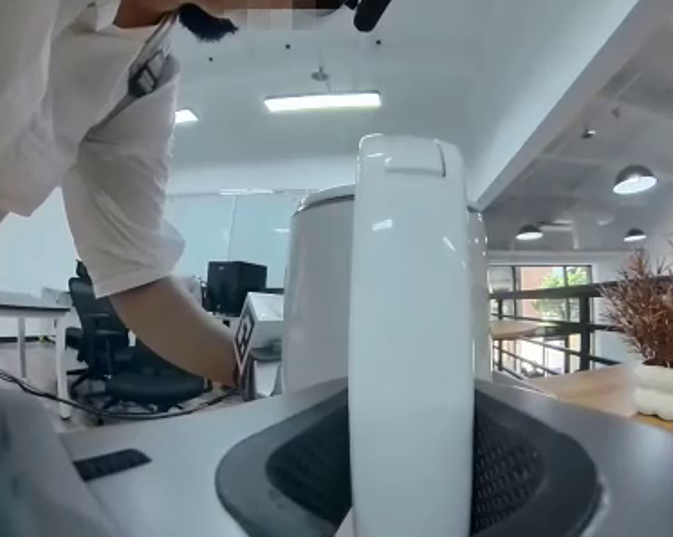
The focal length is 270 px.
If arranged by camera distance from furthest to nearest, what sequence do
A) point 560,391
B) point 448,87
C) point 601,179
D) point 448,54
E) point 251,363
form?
point 601,179, point 448,87, point 448,54, point 560,391, point 251,363

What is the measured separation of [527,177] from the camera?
414.6 centimetres

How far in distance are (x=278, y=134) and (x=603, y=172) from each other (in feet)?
19.468

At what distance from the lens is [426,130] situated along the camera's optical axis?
11.672ft

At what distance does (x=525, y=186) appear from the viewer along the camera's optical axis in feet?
14.506

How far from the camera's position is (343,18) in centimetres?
225.7

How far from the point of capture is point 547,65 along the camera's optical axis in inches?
46.59

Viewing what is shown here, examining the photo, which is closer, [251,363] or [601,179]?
[251,363]

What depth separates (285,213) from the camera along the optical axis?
3.809 m

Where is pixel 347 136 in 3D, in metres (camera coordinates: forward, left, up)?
(3.859, -0.099, 1.986)

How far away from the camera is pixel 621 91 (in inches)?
68.91

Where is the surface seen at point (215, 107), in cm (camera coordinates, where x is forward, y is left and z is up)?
(370.5, 191.7, 232.9)

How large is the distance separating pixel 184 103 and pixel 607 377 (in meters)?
5.165

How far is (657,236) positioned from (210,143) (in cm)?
948.8

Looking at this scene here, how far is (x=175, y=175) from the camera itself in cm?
428.9

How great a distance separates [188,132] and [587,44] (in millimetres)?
5242

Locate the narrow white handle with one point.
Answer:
(412, 343)

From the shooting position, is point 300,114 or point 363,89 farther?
point 300,114
